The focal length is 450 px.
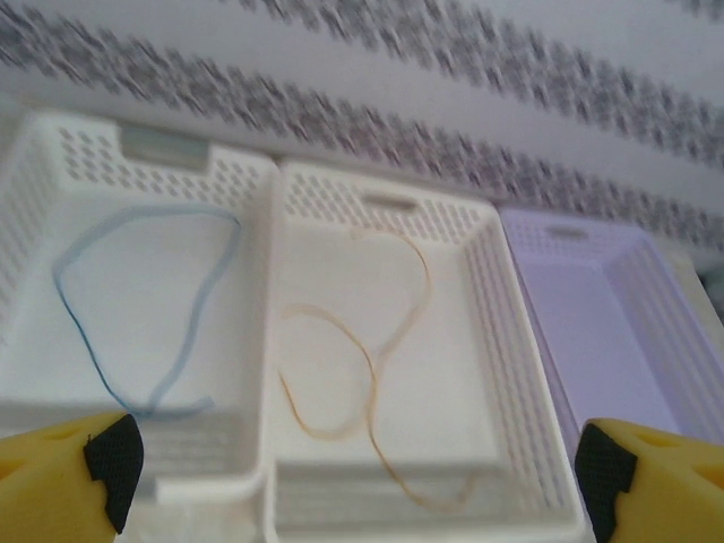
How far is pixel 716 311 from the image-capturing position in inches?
30.58

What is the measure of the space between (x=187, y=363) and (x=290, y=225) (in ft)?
0.62

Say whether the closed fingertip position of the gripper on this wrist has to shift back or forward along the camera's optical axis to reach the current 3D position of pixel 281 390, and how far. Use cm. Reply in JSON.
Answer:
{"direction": "forward", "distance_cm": 30.7}

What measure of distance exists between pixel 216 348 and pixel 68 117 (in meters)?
0.24

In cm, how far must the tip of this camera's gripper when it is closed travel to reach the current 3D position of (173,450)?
31.0

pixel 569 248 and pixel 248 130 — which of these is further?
pixel 569 248

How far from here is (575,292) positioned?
61.1 centimetres

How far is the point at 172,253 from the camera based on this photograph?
432 mm

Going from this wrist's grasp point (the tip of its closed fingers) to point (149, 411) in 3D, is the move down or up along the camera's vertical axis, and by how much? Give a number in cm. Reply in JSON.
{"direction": "down", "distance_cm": 7.5}

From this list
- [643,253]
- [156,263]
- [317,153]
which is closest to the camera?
[156,263]

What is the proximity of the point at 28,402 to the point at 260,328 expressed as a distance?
0.18 m

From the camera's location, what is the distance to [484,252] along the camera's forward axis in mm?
521

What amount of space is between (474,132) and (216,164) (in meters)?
0.30

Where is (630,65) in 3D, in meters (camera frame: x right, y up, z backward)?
(0.287, 0.218, -0.456)

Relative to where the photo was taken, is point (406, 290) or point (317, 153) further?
point (317, 153)

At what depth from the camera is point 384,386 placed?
439 mm

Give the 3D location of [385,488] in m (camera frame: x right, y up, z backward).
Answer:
(0.027, -0.187, -0.390)

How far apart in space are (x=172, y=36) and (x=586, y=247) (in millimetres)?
561

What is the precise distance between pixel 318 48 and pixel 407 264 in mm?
251

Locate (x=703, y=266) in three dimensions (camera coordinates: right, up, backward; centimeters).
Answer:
(61.6, 1.6, -77.7)

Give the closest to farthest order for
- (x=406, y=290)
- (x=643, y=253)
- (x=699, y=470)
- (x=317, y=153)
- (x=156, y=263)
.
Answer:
(x=699, y=470) → (x=156, y=263) → (x=406, y=290) → (x=317, y=153) → (x=643, y=253)

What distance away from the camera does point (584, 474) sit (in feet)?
0.30

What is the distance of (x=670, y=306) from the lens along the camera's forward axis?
566mm

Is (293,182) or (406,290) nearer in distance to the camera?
(293,182)

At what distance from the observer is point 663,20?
0.42 m

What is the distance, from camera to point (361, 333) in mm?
461

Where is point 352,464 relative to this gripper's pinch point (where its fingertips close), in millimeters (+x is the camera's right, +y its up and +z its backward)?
(-3, -132, -296)
